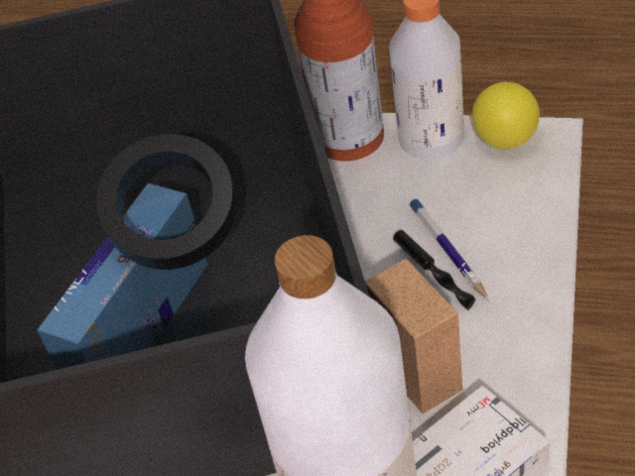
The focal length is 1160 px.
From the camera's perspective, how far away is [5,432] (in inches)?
30.42

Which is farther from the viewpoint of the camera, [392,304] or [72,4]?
[72,4]

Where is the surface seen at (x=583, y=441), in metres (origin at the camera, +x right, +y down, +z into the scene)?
(0.389, 0.298, 1.698)

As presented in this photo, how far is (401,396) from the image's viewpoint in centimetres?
66.4

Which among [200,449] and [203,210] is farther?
[203,210]

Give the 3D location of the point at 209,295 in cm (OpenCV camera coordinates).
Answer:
(-9.2, 4.9, 99.6)

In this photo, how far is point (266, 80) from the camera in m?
1.106

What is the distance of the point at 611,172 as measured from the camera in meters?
2.053

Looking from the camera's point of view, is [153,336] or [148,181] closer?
[153,336]

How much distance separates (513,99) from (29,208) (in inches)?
18.14

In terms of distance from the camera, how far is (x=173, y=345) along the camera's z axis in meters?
0.749

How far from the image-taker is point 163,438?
0.813 meters

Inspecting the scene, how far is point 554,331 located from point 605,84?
1.379m

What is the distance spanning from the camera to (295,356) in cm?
61.6

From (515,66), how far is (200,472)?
1583 millimetres

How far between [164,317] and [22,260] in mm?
168

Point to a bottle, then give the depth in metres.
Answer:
(328, 373), 0.617 metres

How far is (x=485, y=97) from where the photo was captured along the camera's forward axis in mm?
1042
